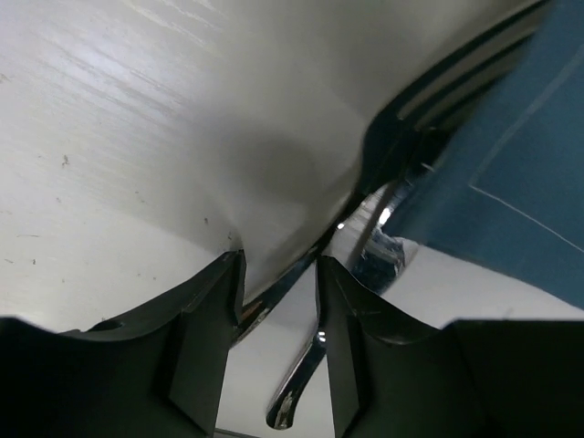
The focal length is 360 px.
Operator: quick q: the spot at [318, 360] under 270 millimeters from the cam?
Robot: Yep
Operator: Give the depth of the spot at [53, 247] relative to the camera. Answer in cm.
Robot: 14.5
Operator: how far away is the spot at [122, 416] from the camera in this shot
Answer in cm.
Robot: 5.6
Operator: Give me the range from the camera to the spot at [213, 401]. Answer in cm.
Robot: 10.3
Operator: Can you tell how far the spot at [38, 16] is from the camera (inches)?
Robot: 3.7
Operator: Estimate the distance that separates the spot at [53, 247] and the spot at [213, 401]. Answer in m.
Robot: 0.095
